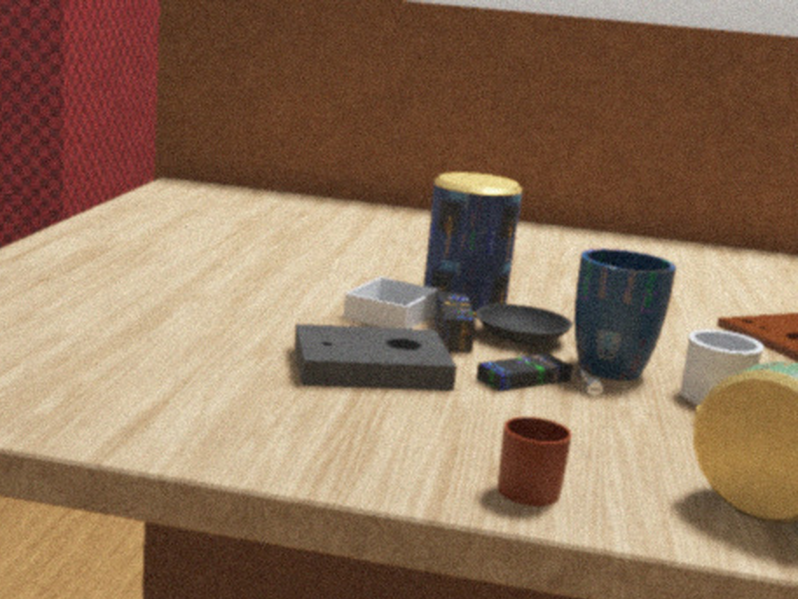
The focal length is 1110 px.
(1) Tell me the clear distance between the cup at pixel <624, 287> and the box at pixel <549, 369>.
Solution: 0.02 m
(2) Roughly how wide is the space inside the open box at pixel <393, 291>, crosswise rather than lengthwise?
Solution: 0.05 m
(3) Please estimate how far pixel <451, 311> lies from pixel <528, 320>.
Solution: 0.10 m
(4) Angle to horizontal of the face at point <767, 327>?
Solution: 1°
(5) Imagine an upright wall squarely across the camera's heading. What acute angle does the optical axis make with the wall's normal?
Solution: 16°
